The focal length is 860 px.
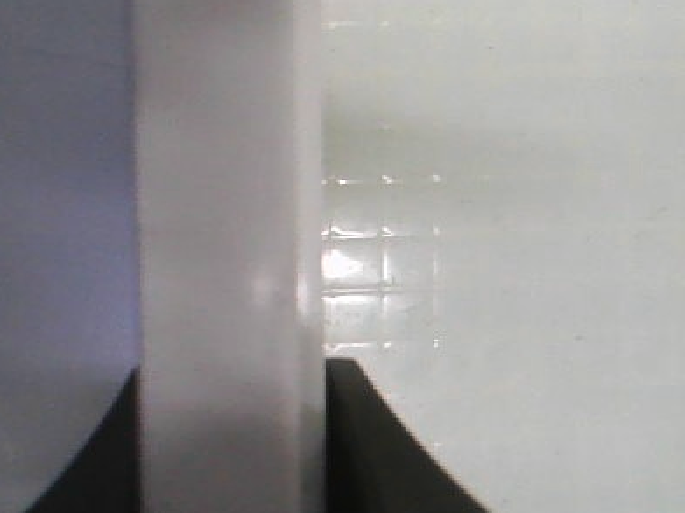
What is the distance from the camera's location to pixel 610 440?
0.295m

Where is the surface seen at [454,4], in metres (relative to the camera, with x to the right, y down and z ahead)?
(0.038, -0.086, 0.297)

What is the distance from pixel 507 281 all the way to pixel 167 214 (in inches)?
8.49

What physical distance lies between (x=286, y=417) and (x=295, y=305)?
0.44 inches

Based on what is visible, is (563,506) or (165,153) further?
(563,506)

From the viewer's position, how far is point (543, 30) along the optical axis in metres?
0.287

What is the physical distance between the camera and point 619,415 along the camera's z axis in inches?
11.62

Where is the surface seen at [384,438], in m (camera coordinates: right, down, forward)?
(0.004, 0.020, 0.097)

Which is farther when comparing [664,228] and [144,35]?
[664,228]

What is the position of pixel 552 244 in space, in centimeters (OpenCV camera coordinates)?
(6.6, -0.4, 28.7)

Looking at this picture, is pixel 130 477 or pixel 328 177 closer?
pixel 130 477

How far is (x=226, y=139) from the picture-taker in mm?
85

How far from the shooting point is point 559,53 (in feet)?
0.942

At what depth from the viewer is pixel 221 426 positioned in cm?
8.6

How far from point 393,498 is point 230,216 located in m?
0.031

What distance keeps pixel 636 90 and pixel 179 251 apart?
23.8 cm

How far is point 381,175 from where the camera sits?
0.970 feet

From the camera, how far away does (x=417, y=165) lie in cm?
28.9

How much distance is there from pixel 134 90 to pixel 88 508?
4.0cm

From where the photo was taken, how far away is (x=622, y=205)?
29.2 cm

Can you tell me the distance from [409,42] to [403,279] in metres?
0.081
